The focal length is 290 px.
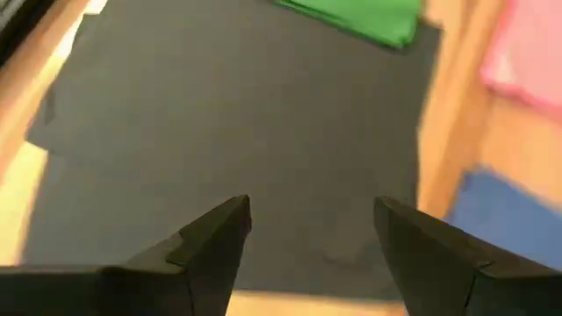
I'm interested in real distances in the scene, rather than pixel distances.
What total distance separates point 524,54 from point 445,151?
12.5 cm

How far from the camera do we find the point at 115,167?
23.5 centimetres

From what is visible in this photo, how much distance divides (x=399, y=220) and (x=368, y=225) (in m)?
0.150

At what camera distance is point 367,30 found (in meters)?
0.262

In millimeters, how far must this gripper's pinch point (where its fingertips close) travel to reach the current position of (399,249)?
35

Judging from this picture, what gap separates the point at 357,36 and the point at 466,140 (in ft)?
0.442

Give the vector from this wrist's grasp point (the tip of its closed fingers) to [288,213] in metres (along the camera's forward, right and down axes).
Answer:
(0.120, -0.006, 0.023)

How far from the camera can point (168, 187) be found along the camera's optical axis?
0.232 metres

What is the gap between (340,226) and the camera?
0.748 feet

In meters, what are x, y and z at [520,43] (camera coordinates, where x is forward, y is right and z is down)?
(0.264, 0.223, -0.111)

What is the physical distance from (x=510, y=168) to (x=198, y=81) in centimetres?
28.1

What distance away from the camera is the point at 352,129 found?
0.804ft

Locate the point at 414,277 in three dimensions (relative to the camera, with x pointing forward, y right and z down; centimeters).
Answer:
(7.9, 3.7, 3.3)

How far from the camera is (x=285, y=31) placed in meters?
0.264

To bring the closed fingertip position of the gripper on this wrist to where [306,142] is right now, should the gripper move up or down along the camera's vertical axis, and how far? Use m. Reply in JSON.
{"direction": "up", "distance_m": 0.035}

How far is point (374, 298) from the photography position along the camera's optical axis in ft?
0.712

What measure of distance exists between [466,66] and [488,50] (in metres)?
0.029

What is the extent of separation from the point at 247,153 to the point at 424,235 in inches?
7.10

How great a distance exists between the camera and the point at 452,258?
0.064 m

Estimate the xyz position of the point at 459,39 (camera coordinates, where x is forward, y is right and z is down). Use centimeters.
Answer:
(26.8, 16.8, -11.6)

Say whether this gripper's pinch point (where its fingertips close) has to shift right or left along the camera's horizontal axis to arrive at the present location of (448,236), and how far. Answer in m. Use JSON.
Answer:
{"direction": "right", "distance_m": 0.032}

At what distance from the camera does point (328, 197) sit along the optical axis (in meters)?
0.232
